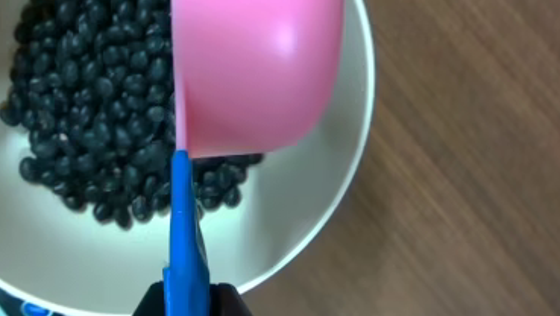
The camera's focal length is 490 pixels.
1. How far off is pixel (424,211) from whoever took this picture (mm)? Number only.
284
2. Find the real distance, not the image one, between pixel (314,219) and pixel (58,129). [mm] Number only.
119
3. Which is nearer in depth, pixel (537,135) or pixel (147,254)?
pixel (147,254)
